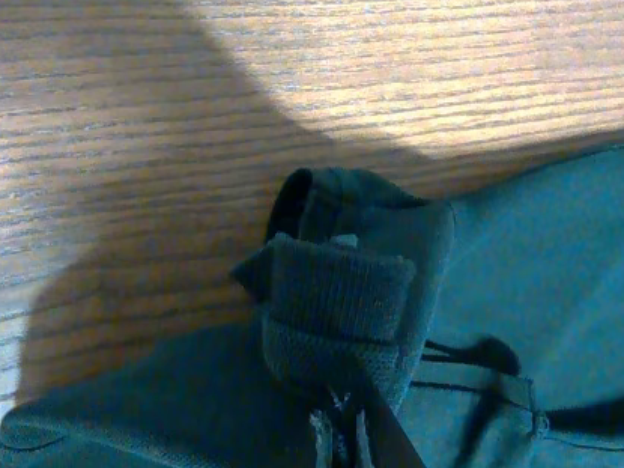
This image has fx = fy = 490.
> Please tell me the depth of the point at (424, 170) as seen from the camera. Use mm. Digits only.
234
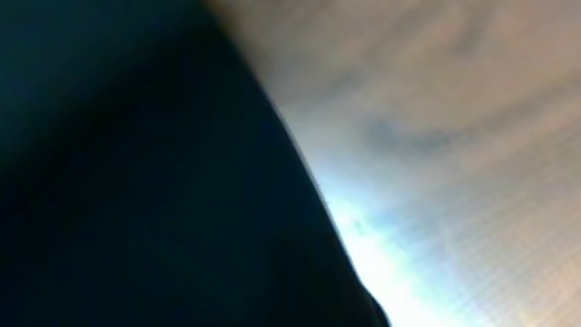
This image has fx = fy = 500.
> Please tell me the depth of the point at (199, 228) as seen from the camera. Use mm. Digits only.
214
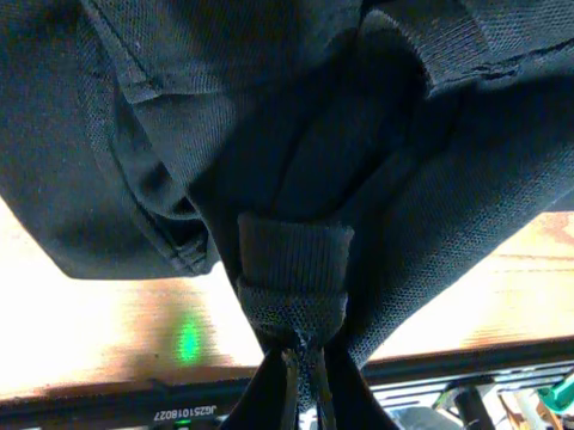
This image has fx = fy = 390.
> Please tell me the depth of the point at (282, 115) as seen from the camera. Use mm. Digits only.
144
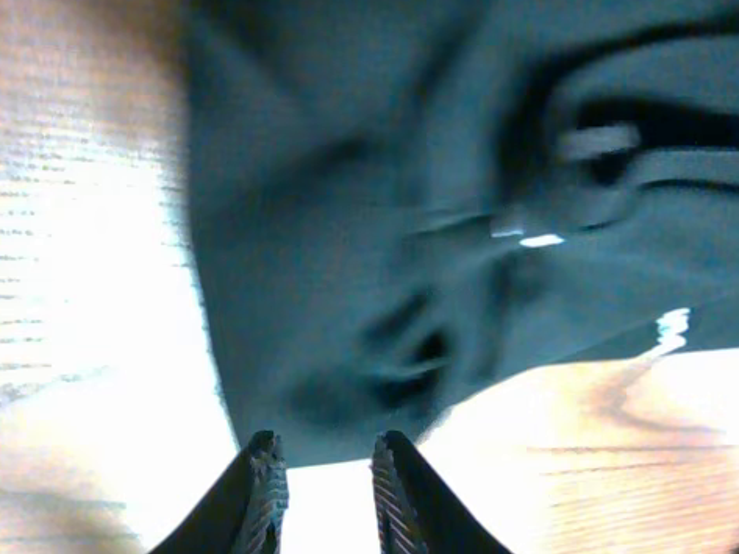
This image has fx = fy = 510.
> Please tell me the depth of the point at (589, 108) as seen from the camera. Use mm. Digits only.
185
